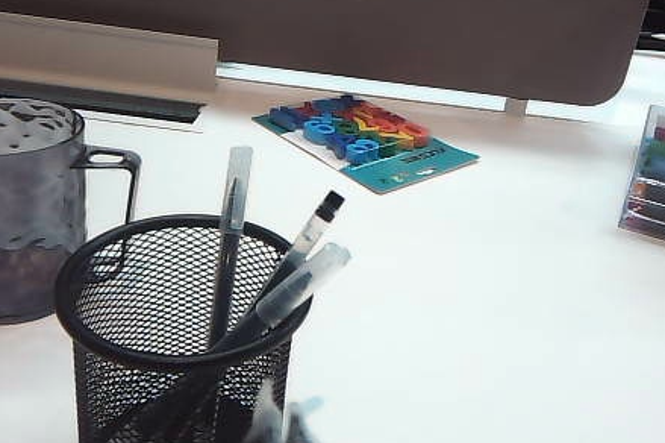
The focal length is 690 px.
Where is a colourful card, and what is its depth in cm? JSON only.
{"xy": [368, 143], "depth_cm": 60.2}
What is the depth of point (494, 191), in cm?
57.0
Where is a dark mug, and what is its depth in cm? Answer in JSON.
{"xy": [5, 160], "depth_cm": 32.1}
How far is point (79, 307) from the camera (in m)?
0.248
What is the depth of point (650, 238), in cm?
52.5
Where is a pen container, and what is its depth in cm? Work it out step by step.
Pixel: (165, 405)
Edge pixels: (76, 379), (288, 356)
Size in the image = sqrt((288 - 76)**2 + (379 - 356)**2) = 213 px
True size ~ 7.2 cm
Distance = focal length * true size / size in the image = 690 * 7.2 / 213 = 23.3 cm
